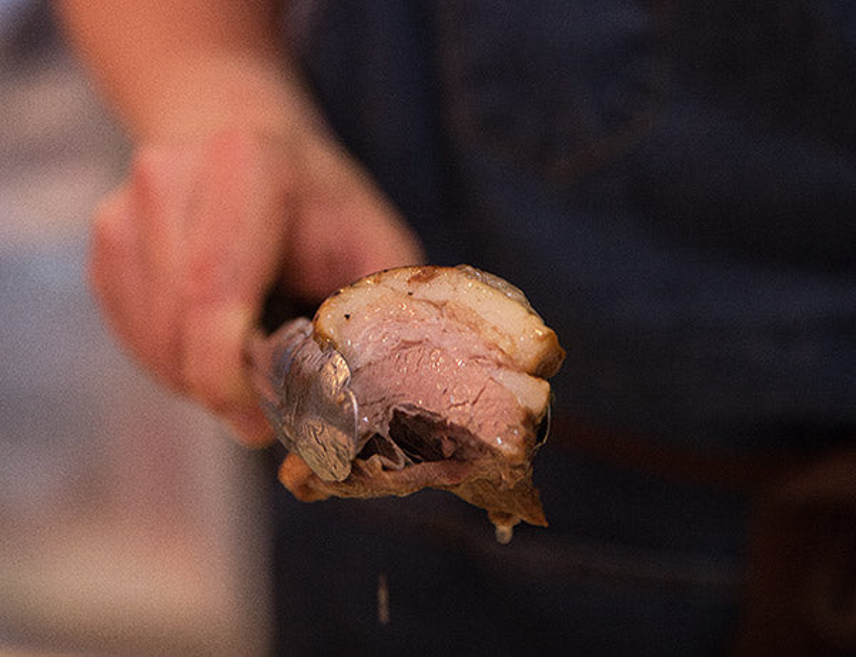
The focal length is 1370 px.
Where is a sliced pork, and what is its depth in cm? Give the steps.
Pixel: (431, 391)
Edges: (297, 422), (548, 385)
Apparent size = √((548 - 297)² + (422 - 385)²) = 254 px
True size ≈ 8.5 cm
Distance = focal length · true size / apparent size = 1370 · 8.5 / 254 = 45.8 cm
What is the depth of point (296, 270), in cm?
64.6
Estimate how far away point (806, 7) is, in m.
0.66
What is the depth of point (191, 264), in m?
0.64
